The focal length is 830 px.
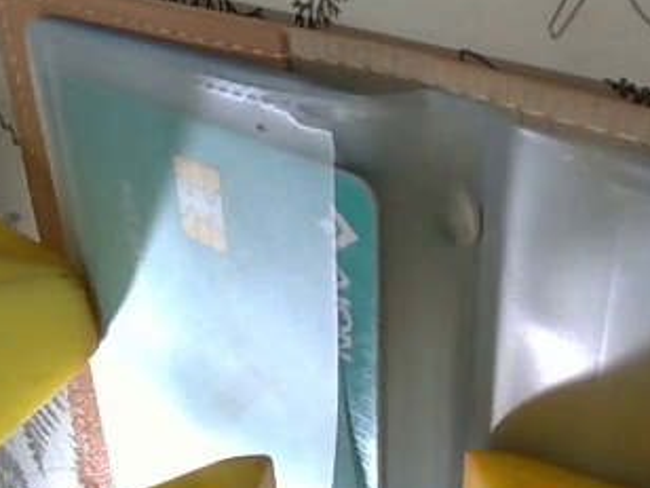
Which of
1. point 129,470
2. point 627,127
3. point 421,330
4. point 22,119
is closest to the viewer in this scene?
point 627,127

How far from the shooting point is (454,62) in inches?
3.15

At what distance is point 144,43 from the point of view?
0.103 metres

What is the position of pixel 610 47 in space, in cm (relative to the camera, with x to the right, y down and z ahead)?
(2.5, -1.7, 7.0)

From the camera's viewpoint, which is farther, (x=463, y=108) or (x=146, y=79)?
(x=146, y=79)

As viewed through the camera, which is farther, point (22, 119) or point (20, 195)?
point (20, 195)

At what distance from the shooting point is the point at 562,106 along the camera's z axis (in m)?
0.073

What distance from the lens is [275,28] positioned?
0.304 ft

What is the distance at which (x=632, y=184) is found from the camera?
71mm

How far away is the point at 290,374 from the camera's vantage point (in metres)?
0.107

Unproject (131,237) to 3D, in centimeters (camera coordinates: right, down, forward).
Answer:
(-2.7, -0.1, 11.7)

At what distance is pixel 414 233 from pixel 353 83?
0.056 ft

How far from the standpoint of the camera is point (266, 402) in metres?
0.113

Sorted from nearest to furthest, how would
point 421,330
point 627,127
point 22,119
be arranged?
point 627,127, point 421,330, point 22,119

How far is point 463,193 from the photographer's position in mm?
82

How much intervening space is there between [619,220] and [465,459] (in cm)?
3.4

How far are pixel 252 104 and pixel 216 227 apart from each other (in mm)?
19

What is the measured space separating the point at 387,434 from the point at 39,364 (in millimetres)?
55

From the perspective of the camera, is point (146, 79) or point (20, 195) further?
point (20, 195)

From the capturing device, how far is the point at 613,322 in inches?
3.04

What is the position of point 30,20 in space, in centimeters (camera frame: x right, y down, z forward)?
(-4.3, -3.3, 11.9)

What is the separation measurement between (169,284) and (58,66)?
1.33 inches

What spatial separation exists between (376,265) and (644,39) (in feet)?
0.118
